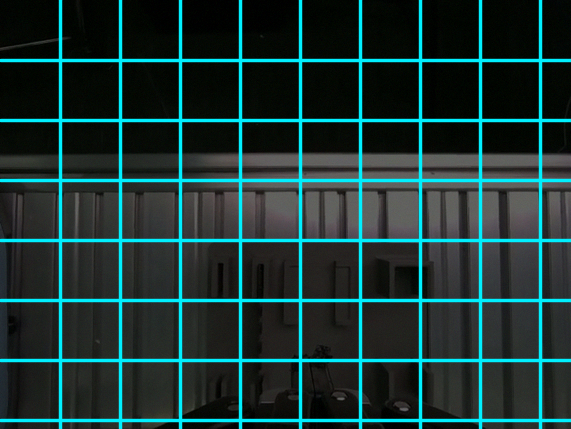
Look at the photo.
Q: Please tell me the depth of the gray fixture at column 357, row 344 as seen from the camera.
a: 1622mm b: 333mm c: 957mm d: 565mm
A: b
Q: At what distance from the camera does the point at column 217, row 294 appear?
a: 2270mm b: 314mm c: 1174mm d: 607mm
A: b
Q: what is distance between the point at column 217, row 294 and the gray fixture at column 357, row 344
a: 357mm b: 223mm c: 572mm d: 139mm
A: d
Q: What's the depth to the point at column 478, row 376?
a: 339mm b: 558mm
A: a
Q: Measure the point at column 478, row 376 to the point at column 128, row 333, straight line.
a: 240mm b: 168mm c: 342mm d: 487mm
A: c
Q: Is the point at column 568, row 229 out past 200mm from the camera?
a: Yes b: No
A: a
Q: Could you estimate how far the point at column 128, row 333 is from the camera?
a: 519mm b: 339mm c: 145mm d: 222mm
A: b
